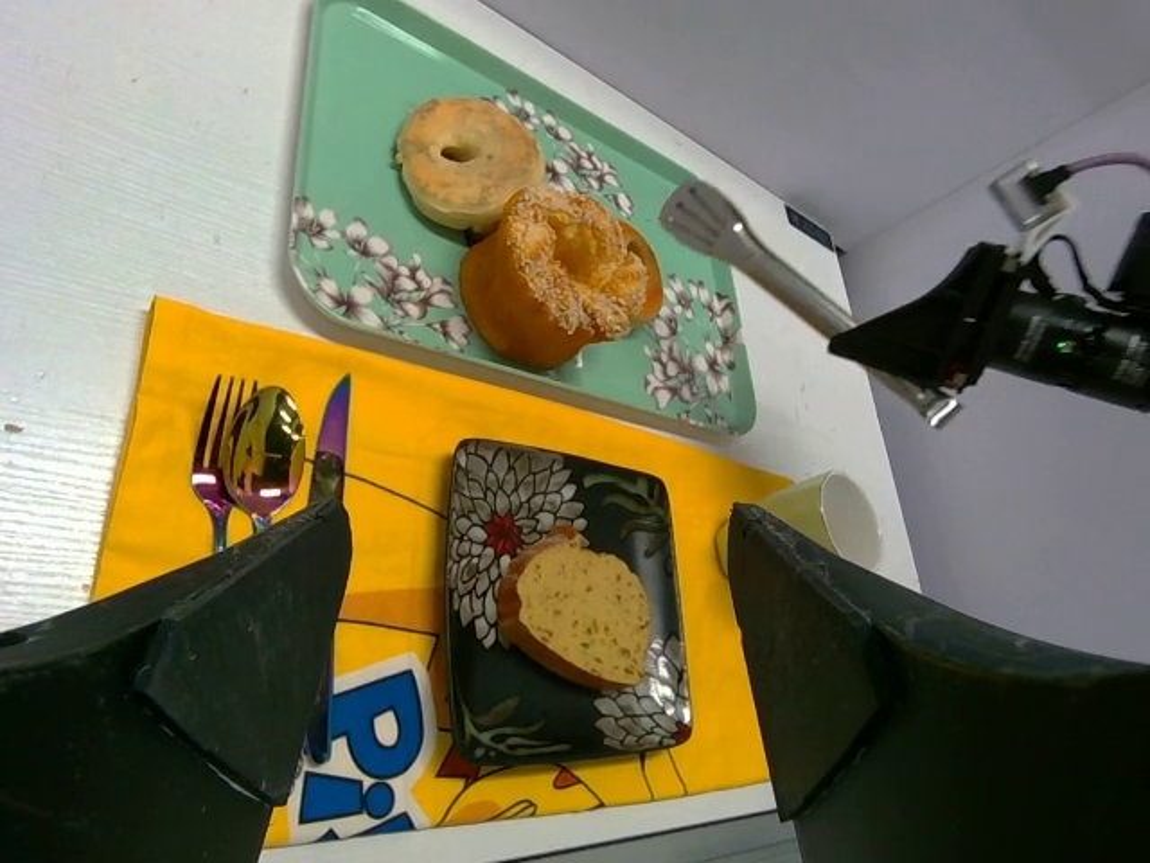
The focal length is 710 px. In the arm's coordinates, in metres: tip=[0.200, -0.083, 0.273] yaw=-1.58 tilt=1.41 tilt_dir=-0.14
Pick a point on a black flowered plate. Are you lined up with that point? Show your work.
Black flowered plate: at (516, 714)
Going straight down, the gripper lands at: (197, 671)
Offset right in the picture: about 0.176 m
Offset up in the picture: about -0.006 m
Picture right, in the arm's axes = (cos(yaw), sin(yaw)) = (cos(-1.58), sin(-1.58)) = (-0.009, -1.000)
Picture up, in the arm's axes = (-sin(yaw), cos(yaw)) = (1.000, -0.009)
Move = offset right * picture right + offset up * picture up = 0.176 * (-0.009, -1.000) + (-0.006) * (1.000, -0.009) = (-0.008, -0.176) m
New position = tip + move = (0.200, -0.083) + (-0.008, -0.176) = (0.192, -0.259) m
Length of the move = sqrt((-0.008)^2 + (-0.176)^2) = 0.176 m
Lined up (within 0.02 m)? 0.176 >= 0.02, so no
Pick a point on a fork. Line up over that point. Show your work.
Fork: at (209, 486)
Going straight down, the gripper lands at: (197, 671)
Offset right in the picture: about -0.016 m
Offset up in the picture: about 0.089 m
Picture right, in the arm's axes = (cos(yaw), sin(yaw)) = (cos(-1.58), sin(-1.58)) = (-0.009, -1.000)
Picture up, in the arm's axes = (-sin(yaw), cos(yaw)) = (1.000, -0.009)
Move = offset right * picture right + offset up * picture up = -0.016 * (-0.009, -1.000) + 0.089 * (1.000, -0.009) = (0.089, 0.015) m
New position = tip + move = (0.200, -0.083) + (0.089, 0.015) = (0.289, -0.068) m
Length of the move = sqrt(0.089^2 + 0.015^2) = 0.090 m
Lined up before the move (within 0.02 m)? 0.090 >= 0.02, so no
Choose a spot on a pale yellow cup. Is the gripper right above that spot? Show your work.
Pale yellow cup: at (823, 507)
Going straight down, the gripper lands at: (197, 671)
Offset right in the picture: about 0.388 m
Offset up in the picture: about 0.150 m
Picture right, in the arm's axes = (cos(yaw), sin(yaw)) = (cos(-1.58), sin(-1.58)) = (-0.009, -1.000)
Picture up, in the arm's axes = (-sin(yaw), cos(yaw)) = (1.000, -0.009)
Move = offset right * picture right + offset up * picture up = 0.388 * (-0.009, -1.000) + 0.150 * (1.000, -0.009) = (0.147, -0.389) m
New position = tip + move = (0.200, -0.083) + (0.147, -0.389) = (0.347, -0.472) m
Length of the move = sqrt(0.147^2 + (-0.389)^2) = 0.416 m
Lined up (within 0.02 m)? 0.416 >= 0.02, so no
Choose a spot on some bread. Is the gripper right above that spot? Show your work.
Bread: at (572, 606)
Going straight down, the gripper lands at: (197, 671)
Offset right in the picture: about 0.201 m
Offset up in the picture: about 0.058 m
Picture right, in the arm's axes = (cos(yaw), sin(yaw)) = (cos(-1.58), sin(-1.58)) = (-0.009, -1.000)
Picture up, in the arm's axes = (-sin(yaw), cos(yaw)) = (1.000, -0.009)
Move = offset right * picture right + offset up * picture up = 0.201 * (-0.009, -1.000) + 0.058 * (1.000, -0.009) = (0.056, -0.202) m
New position = tip + move = (0.200, -0.083) + (0.056, -0.202) = (0.256, -0.285) m
Length of the move = sqrt(0.056^2 + (-0.202)^2) = 0.210 m
Lined up (within 0.02 m)? 0.210 >= 0.02, so no
